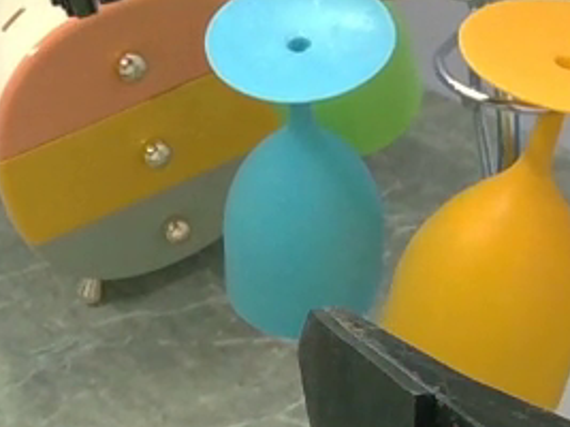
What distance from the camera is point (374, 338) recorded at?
0.410ft

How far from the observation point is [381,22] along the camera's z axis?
0.388 metres

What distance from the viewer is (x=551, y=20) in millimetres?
365

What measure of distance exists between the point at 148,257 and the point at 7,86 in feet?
0.641

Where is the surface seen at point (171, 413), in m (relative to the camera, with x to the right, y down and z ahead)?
(-0.083, 0.144, 0.666)

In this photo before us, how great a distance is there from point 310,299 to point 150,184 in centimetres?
26.3

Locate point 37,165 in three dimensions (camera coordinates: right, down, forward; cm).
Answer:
(-17.4, -3.4, 63.5)

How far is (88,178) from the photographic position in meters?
0.662

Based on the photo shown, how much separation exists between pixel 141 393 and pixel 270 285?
0.856 feet

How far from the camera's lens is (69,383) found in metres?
0.695

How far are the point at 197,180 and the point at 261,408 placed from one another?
0.578 feet

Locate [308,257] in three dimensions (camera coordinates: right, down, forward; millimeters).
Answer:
(8, 20, 447)

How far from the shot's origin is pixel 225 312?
73.4 centimetres

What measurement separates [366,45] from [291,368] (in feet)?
1.162

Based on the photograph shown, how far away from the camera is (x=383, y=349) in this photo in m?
0.121

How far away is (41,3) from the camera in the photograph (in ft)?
2.066

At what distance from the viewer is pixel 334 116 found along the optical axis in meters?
0.506

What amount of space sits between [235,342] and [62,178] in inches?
7.15
